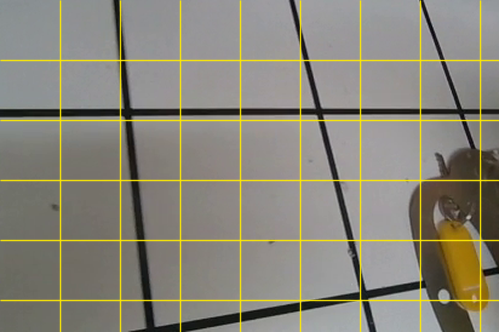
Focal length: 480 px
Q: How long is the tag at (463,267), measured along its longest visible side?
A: 4.9 cm.
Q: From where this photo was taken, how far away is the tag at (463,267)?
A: 25.4 cm.
